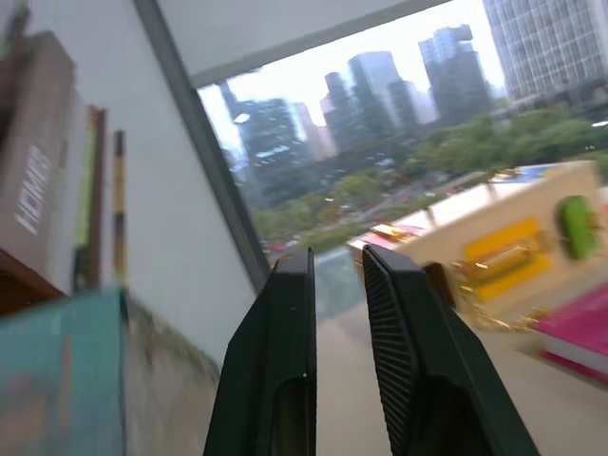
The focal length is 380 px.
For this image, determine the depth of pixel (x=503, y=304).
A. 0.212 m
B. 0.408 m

B

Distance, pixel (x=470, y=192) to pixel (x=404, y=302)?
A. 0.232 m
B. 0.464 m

B

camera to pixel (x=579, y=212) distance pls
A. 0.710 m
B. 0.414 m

B

